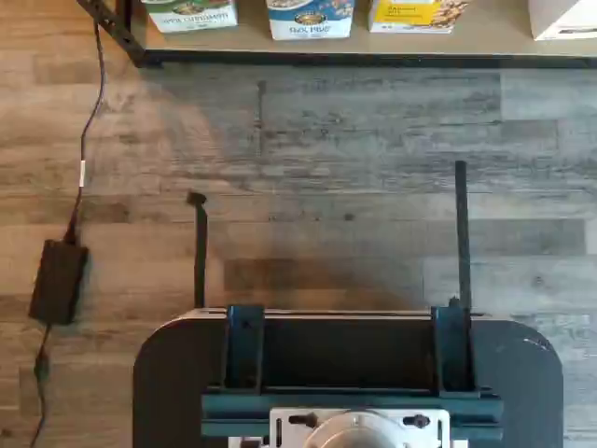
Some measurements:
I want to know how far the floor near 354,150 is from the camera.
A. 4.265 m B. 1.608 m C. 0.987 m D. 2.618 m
C
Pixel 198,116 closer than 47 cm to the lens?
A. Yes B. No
B
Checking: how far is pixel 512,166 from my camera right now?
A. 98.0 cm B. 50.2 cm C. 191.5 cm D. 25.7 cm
A
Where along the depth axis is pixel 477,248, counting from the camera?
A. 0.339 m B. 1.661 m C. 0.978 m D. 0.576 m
C
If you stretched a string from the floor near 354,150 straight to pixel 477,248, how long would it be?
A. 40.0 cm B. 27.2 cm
B
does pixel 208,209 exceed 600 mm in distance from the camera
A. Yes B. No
A
